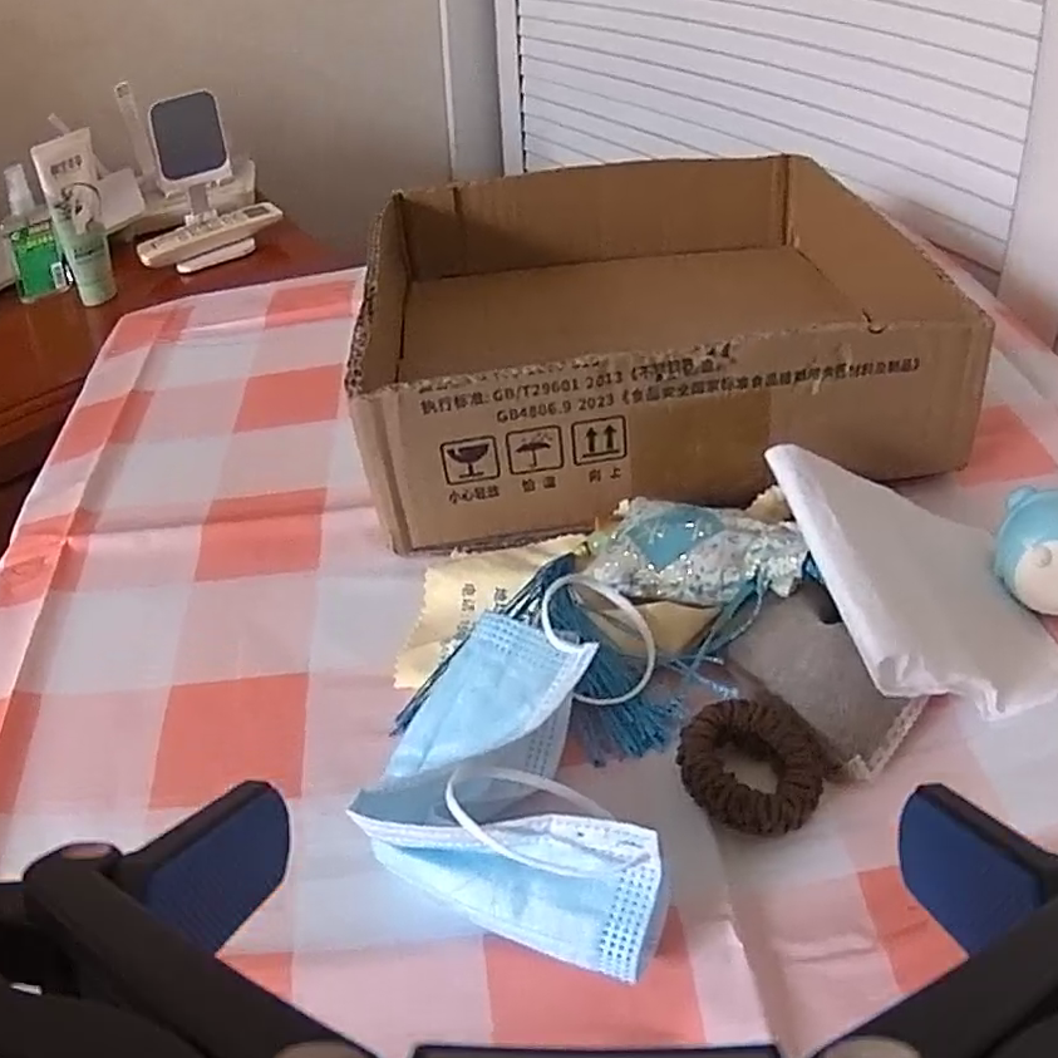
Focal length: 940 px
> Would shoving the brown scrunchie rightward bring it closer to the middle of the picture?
no
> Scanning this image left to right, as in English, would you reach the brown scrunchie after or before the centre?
after
